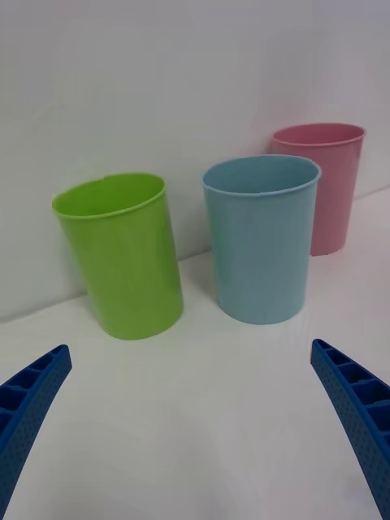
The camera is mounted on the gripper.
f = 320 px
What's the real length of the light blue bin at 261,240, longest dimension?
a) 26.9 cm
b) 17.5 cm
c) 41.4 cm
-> a
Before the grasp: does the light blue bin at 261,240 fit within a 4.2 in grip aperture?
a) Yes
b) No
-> b
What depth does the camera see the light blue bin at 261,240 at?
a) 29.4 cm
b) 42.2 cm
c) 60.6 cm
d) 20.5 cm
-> b
